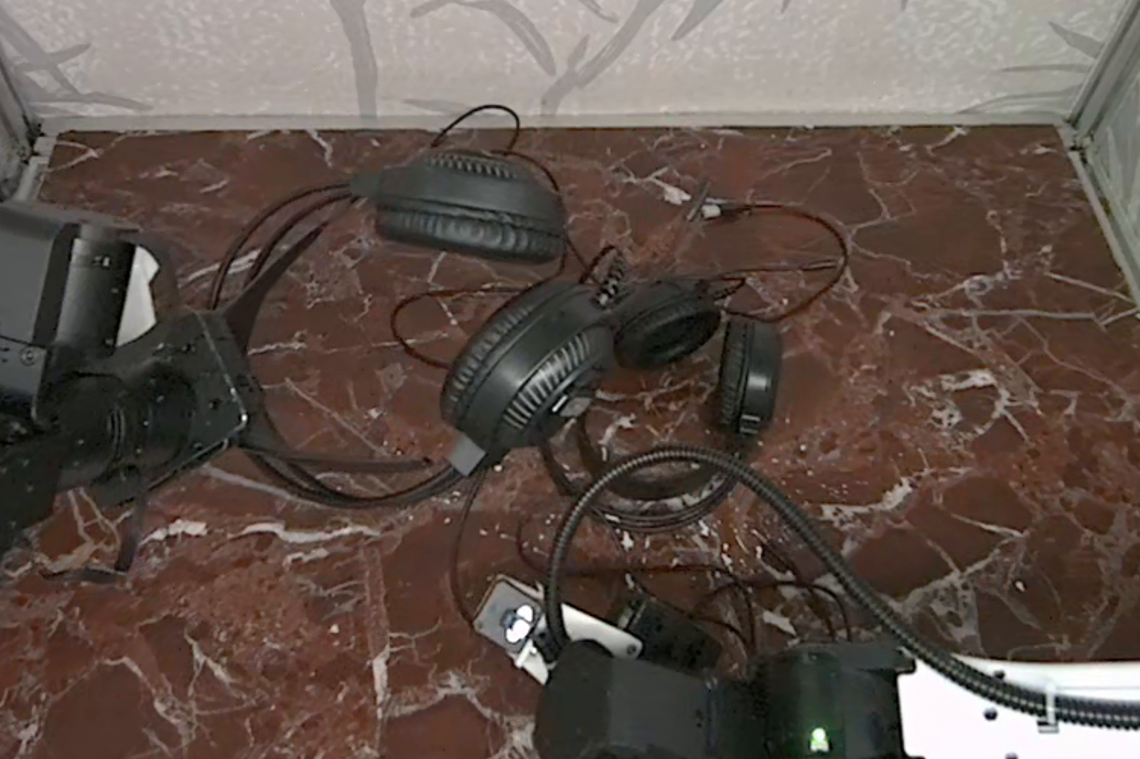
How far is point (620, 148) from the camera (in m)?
1.22
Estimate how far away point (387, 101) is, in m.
1.26
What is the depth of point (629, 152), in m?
1.22
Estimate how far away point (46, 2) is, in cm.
114.5
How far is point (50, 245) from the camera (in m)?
0.45
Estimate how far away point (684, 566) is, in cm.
91.6
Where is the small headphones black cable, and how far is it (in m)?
(711, 210), 1.151 m
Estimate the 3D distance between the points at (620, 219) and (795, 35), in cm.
27.8
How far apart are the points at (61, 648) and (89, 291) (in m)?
0.54
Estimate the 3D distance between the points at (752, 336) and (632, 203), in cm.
26.6
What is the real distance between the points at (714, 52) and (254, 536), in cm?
68.3
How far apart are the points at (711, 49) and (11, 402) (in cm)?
91.3
